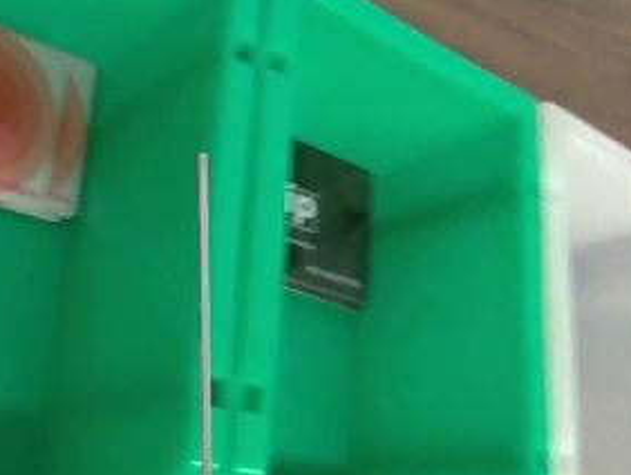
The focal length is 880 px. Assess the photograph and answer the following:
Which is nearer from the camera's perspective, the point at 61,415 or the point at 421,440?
the point at 61,415

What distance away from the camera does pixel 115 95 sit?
271 mm

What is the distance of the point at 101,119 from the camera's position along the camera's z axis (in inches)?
10.75

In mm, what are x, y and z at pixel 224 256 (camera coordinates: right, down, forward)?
(-22, 5, 207)

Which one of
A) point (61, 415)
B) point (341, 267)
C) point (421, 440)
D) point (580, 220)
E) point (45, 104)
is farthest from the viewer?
point (580, 220)

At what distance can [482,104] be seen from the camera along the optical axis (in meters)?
0.30

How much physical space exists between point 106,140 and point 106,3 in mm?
41

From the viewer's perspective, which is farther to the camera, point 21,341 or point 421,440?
point 421,440

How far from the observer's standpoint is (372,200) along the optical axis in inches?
13.72

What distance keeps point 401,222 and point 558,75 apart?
0.644 ft

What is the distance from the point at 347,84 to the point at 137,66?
0.226 feet

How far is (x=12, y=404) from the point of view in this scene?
0.24 metres

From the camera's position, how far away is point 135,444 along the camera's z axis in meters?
0.21

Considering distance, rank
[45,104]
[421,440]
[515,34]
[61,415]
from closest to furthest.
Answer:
[61,415] → [45,104] → [421,440] → [515,34]

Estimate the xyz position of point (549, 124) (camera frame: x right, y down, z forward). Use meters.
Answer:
(0.079, -0.039, 0.315)

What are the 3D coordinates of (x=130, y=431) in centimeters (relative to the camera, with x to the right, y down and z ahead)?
(-4.5, 4.7, 20.9)

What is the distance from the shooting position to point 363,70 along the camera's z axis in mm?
282

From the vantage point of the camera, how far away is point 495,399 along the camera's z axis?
28.6 centimetres

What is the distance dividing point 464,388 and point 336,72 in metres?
0.11

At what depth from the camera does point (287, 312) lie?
31.7cm

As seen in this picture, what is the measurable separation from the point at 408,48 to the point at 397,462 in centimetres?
13.9

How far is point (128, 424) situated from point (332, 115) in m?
0.14

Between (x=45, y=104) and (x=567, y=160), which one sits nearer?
(x=45, y=104)
